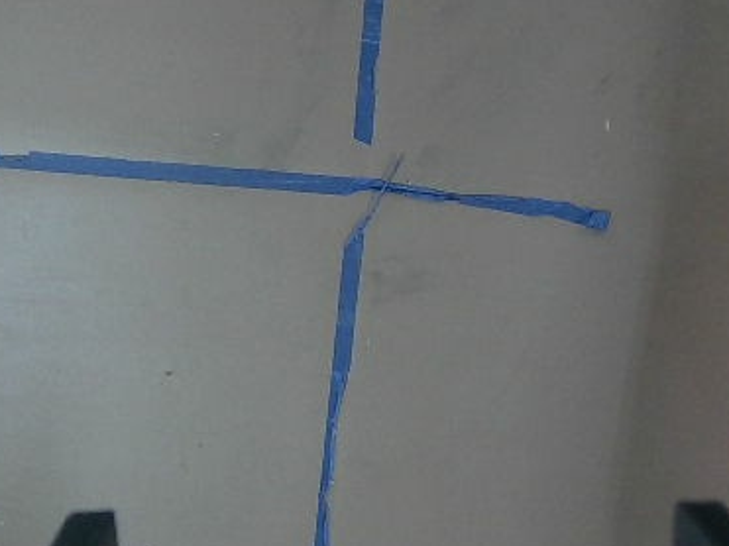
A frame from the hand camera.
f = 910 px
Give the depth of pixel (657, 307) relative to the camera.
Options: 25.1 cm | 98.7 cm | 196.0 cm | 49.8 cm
49.8 cm
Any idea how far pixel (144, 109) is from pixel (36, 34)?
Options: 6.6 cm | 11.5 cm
6.6 cm
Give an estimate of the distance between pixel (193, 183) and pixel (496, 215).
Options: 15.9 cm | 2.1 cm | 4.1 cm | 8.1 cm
15.9 cm
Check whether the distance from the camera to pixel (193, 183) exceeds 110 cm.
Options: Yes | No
No
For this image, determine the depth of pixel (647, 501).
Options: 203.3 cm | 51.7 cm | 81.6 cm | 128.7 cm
51.7 cm
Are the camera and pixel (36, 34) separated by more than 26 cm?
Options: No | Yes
Yes
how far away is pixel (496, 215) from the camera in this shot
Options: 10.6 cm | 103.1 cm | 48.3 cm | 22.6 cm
48.3 cm
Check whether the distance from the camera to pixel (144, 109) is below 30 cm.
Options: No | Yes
No
